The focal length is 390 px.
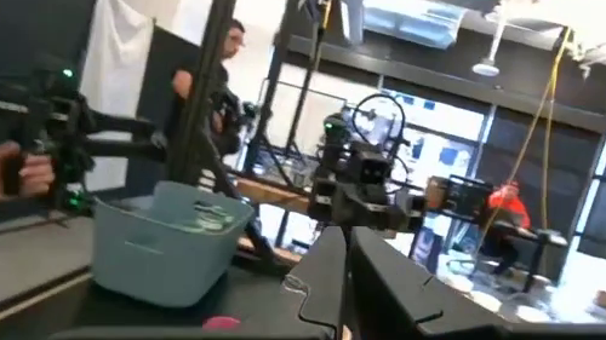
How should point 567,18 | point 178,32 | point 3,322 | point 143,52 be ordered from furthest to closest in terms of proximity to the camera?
point 567,18
point 178,32
point 143,52
point 3,322

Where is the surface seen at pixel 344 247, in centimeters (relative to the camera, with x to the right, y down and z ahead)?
(1.0, 1.8, 9.1)

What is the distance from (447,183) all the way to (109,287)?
4.041 m

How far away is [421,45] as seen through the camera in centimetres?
418.2

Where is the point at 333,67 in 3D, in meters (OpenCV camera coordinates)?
(0.343, -1.123, 4.343)

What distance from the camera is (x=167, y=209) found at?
0.764 meters

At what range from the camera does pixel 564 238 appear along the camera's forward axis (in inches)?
158.94

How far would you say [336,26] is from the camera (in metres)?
4.313

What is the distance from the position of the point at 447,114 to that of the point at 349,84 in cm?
109.7

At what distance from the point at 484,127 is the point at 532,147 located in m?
0.562

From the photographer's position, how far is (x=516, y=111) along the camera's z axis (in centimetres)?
406.3

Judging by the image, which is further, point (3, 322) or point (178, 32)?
point (178, 32)

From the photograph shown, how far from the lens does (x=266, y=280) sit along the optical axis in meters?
0.766

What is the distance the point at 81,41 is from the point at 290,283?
94.52 inches

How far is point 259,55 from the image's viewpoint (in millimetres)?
3354

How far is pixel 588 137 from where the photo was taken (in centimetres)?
397.1

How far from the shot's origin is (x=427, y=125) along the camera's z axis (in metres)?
4.199

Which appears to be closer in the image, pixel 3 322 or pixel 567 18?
pixel 3 322

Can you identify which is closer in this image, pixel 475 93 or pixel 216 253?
pixel 216 253

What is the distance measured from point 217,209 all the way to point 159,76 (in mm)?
2224

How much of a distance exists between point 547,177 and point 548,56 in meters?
1.252

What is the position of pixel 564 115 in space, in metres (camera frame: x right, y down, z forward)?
(2.701, -0.563, 3.970)

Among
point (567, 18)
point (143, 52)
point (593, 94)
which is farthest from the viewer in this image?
point (593, 94)
